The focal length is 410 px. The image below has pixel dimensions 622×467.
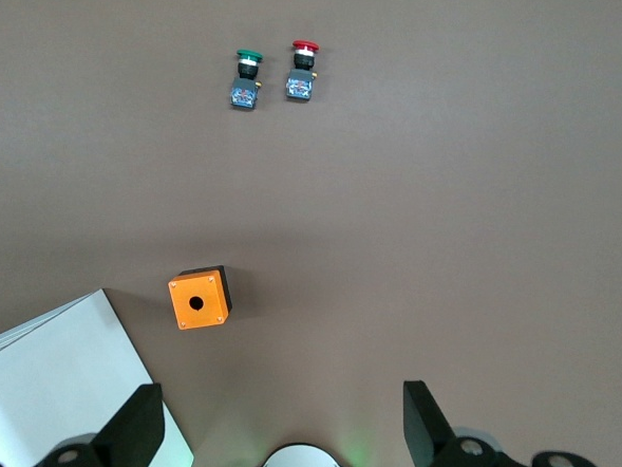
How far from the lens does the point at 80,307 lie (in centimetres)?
60.6

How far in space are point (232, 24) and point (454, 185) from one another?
1.352 ft

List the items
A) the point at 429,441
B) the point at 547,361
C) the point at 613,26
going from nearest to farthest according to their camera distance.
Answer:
the point at 429,441 → the point at 613,26 → the point at 547,361

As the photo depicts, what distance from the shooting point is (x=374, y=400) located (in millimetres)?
708

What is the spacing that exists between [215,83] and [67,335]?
1.369ft

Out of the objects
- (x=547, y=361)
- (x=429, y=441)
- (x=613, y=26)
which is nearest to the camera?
(x=429, y=441)

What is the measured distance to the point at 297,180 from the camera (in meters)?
0.642

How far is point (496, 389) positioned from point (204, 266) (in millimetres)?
542

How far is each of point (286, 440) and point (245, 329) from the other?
0.224 m

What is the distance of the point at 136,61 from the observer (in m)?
0.617

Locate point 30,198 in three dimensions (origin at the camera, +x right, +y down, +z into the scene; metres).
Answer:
(-0.457, -0.058, 0.660)

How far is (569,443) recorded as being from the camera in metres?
0.712

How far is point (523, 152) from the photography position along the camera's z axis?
0.624 metres

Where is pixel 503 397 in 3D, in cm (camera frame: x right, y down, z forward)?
(33.4, 28.6, 70.0)

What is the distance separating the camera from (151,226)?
66.3 cm

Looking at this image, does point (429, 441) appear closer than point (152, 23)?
Yes

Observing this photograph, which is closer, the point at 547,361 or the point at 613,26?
the point at 613,26

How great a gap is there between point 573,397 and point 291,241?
55.8cm

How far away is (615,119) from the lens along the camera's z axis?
611 millimetres

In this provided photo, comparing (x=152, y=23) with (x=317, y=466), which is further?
(x=317, y=466)

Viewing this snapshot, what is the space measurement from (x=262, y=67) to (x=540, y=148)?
439mm

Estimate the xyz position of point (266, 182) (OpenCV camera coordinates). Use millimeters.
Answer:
(-70, -80, 644)

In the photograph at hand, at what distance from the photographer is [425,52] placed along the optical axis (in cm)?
60.2
